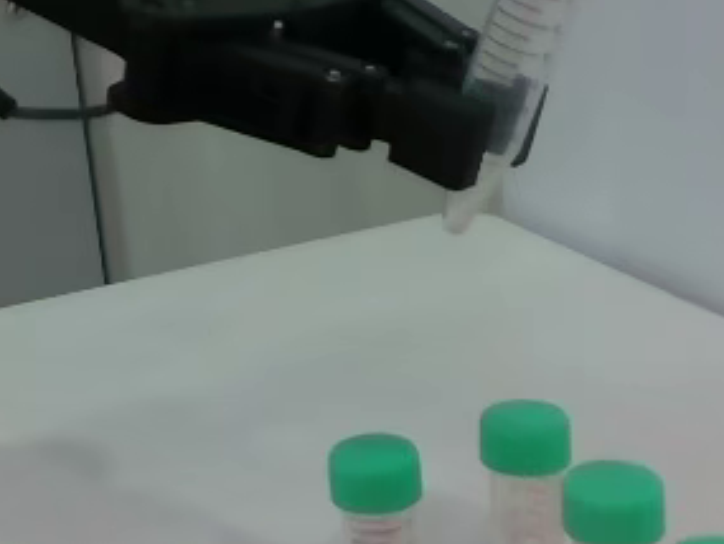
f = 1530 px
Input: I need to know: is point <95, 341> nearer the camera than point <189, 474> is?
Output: No
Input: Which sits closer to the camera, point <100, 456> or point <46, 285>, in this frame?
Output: Point <100, 456>
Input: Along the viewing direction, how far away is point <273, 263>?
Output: 88.2 centimeters
